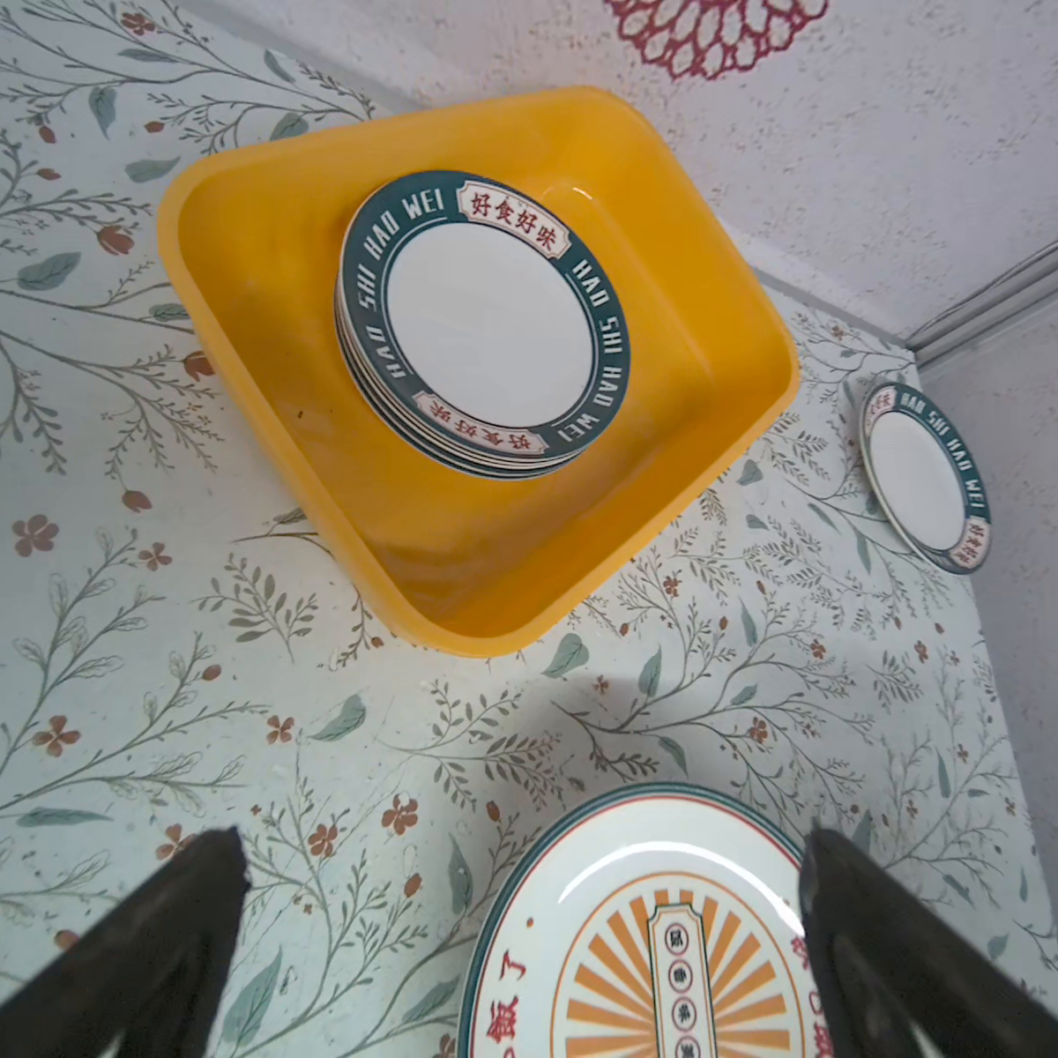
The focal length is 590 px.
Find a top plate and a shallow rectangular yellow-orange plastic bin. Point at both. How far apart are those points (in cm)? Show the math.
Top plate: pixel (478, 299), depth ≈ 35.5 cm
Shallow rectangular yellow-orange plastic bin: pixel (473, 560), depth ≈ 33.6 cm
Offset across the image ≈ 14.6 cm
Depth offset = 35.5 − 33.6 = 1.9 cm
Straight-line distance = √(offset across the image² + depth offset²) = √(14.6² + 1.9²) = 14.7 cm
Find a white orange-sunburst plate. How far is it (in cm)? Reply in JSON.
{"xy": [637, 953], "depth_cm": 25.5}
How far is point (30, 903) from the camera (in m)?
0.22
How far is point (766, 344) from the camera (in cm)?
42.7
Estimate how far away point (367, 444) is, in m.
0.33
